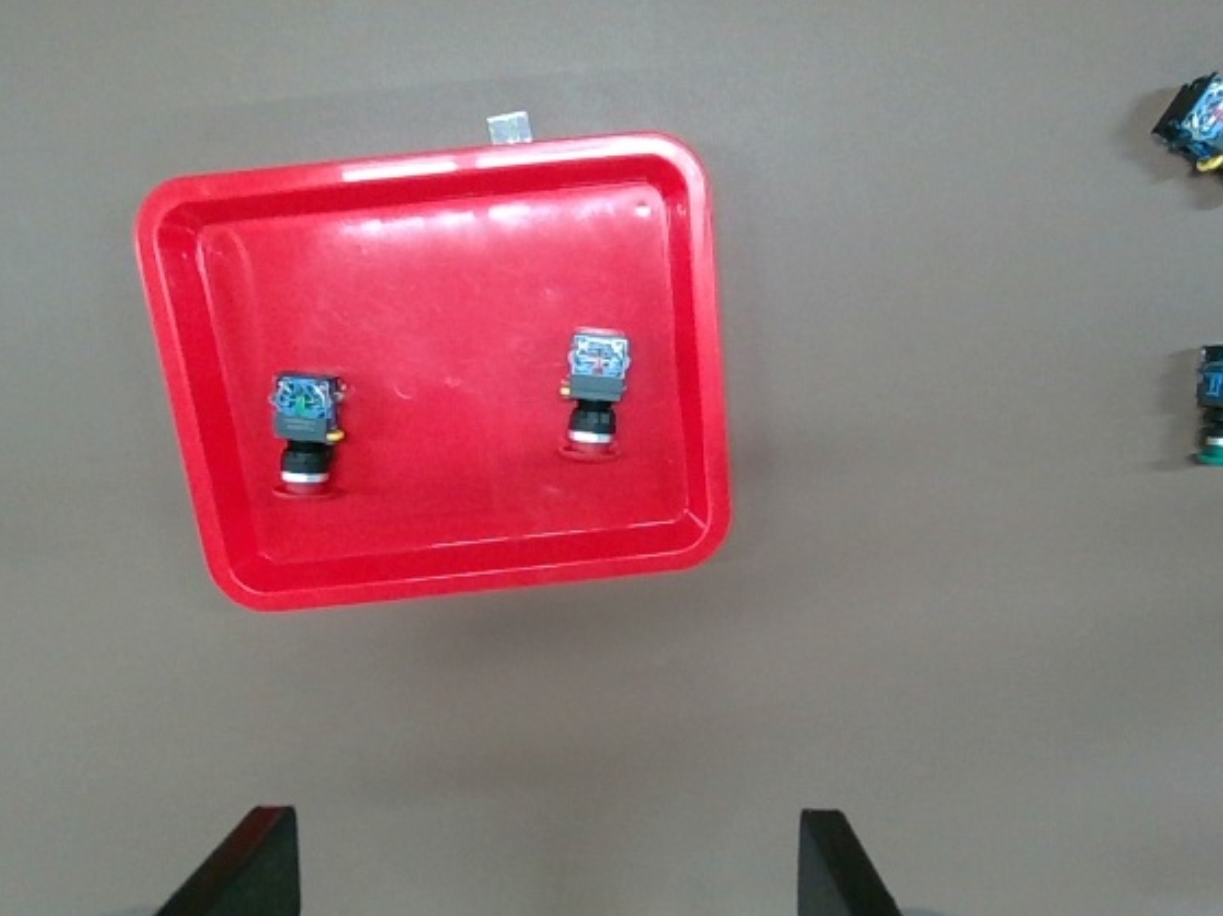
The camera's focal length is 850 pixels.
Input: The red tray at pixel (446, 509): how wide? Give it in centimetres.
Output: 33.0
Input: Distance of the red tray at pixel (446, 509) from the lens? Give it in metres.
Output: 0.555
